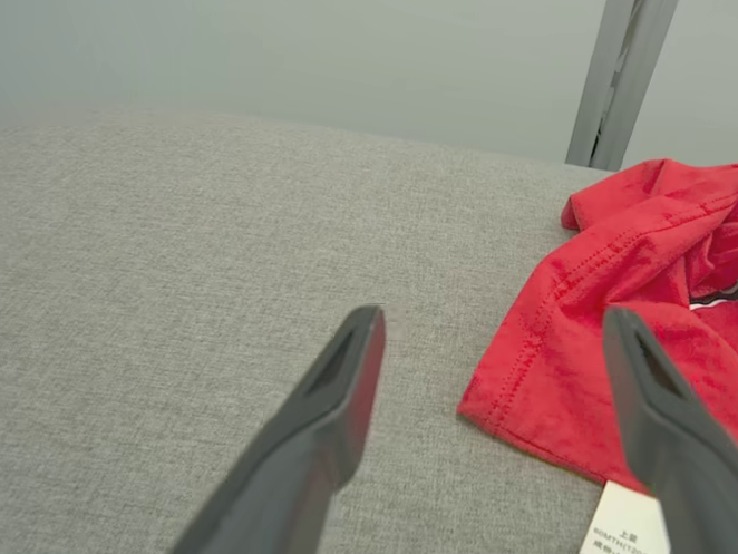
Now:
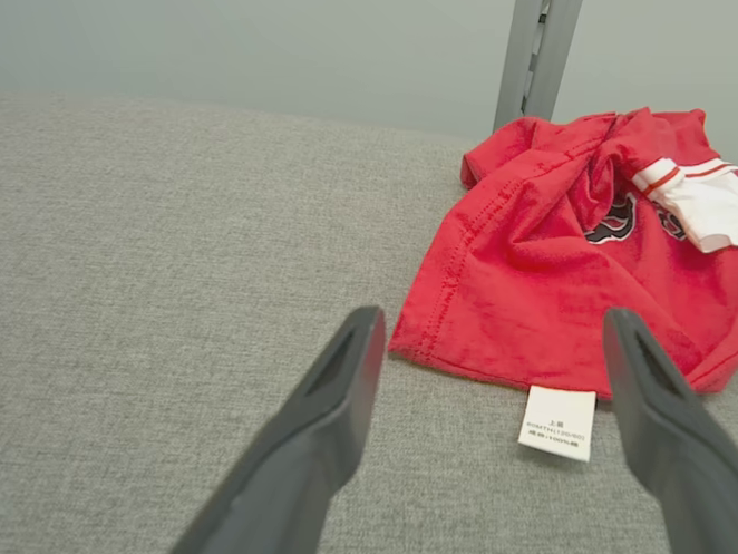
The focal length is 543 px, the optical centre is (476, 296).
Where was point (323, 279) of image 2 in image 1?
[412, 322]
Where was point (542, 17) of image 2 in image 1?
[628, 34]
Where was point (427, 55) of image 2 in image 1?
[507, 71]
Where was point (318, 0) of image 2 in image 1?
[401, 14]
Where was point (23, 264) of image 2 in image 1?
[116, 291]
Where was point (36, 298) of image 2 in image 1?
[127, 329]
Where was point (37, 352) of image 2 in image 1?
[127, 390]
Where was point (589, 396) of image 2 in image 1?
hidden
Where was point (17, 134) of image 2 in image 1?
[112, 149]
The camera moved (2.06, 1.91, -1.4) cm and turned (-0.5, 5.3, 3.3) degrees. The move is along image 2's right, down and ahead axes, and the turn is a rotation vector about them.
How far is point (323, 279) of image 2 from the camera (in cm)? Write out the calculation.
Same point in image 1: (412, 322)
Lens distortion: small
Corrected for the turn = (412, 322) rotated by (0.5, -5.3, -3.3) degrees = (362, 323)
Disparity in y = 323 - 279 = 44 px
Pixels from centre = 323 - 296 = 27 px
Depth = (focal length * move down - pixels from centre * move ahead) / disparity = (543 * 1.91 - 27 * (-1.4)) / 44 = (1037.13 - (-37.8)) / 44 = 1074.93 / 44 = 24.4 cm
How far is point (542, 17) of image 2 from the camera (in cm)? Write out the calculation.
Same point in image 1: (628, 34)
Lens distortion: small
Corrected for the turn = (628, 34) rotated by (0.5, -5.3, -3.3) degrees = (561, 27)
Disparity in x = 561 - 542 = 19 px
Pixels from centre = 561 - 476 = 85 px
Depth = (focal length * move right - pixels from centre * move ahead) / disparity = (543 * 2.06 - 85 * (-1.4)) / 19 = (1118.58 - (-119)) / 19 = 1237.58 / 19 = 65.1 cm
